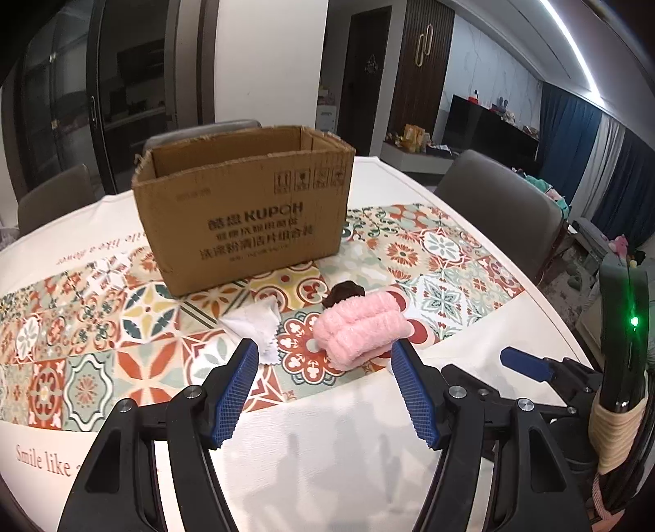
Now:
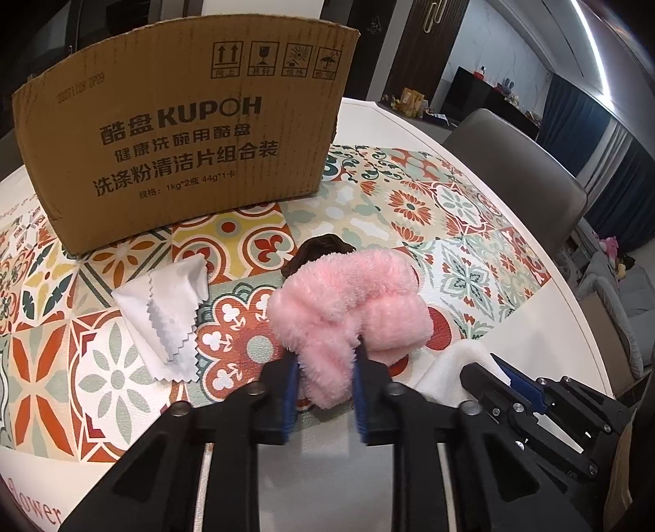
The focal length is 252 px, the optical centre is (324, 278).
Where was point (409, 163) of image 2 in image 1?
[404, 217]
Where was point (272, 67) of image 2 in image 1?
[308, 184]
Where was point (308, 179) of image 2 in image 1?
[332, 246]
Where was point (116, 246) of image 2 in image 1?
[208, 291]
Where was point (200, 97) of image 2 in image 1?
[269, 204]
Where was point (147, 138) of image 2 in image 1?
[237, 227]
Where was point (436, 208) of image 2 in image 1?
[422, 252]
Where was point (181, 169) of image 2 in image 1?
[256, 245]
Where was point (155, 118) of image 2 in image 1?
[243, 217]
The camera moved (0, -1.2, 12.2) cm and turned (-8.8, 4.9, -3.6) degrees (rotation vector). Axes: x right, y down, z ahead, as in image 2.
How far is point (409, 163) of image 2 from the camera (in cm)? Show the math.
In image 1: (404, 217)
Lens distortion: too large to triangulate
Depth: about 32.6 cm
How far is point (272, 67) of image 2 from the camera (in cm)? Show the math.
In image 1: (308, 184)
Lens distortion: too large to triangulate
Depth: about 10.8 cm
